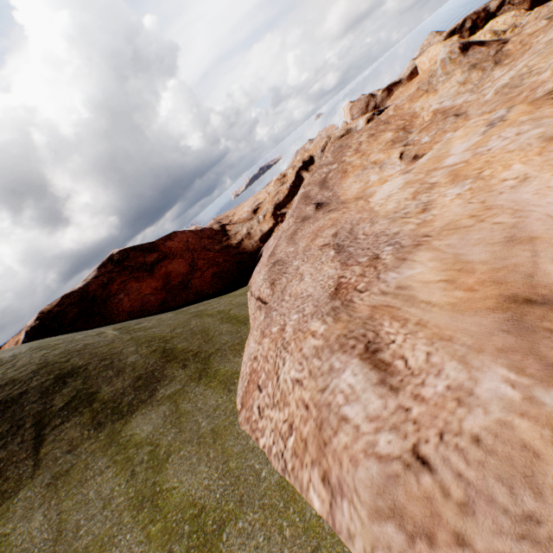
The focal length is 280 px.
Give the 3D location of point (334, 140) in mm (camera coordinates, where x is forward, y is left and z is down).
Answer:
(32531, -6862, -16011)

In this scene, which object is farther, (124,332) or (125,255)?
(125,255)

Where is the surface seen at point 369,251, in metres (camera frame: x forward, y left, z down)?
(8.81, -2.96, -0.78)

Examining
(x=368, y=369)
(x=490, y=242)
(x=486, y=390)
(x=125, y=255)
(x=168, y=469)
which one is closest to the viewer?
(x=486, y=390)

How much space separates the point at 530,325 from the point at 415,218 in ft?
17.6

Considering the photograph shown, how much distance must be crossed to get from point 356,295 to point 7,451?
11.8 m

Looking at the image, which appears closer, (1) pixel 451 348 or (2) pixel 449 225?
(1) pixel 451 348

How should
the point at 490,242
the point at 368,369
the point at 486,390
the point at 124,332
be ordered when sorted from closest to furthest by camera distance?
the point at 486,390 → the point at 368,369 → the point at 490,242 → the point at 124,332

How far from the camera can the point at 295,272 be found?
463 inches

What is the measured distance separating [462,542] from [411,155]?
60.1 feet

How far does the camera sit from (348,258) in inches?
364

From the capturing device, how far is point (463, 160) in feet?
32.4

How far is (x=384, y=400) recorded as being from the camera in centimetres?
440

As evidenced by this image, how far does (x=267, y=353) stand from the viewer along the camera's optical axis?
7.83m

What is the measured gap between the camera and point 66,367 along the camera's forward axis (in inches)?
472

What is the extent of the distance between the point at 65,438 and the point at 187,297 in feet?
55.5

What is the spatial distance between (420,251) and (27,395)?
14.7 metres

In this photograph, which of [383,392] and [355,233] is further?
[355,233]

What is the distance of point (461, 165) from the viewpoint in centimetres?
970

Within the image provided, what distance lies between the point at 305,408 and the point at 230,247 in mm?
27647

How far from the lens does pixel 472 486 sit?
304 cm

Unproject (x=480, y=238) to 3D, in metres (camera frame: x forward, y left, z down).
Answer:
(6.48, -4.79, -0.88)

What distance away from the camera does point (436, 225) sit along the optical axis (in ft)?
25.8
